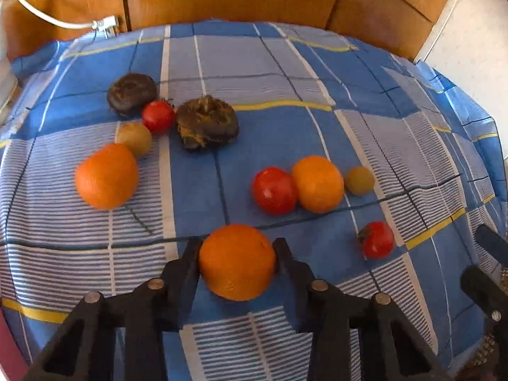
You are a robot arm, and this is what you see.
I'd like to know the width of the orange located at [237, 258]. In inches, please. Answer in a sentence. The real width of the orange located at [237, 258] is roughly 1.5 inches.
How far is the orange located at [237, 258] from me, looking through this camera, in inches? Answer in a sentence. The camera sees the orange located at [237, 258] at a depth of 3.8 inches.
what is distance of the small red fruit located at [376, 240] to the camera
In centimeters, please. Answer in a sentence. The depth of the small red fruit located at [376, 240] is 12.2 centimeters.
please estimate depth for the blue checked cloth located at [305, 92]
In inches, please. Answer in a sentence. In this image, the depth of the blue checked cloth located at [305, 92] is roughly 8.2 inches.
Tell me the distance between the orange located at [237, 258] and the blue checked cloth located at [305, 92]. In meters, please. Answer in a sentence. A string stretched from the orange located at [237, 258] to the blue checked cloth located at [305, 92] would measure 0.190 meters.
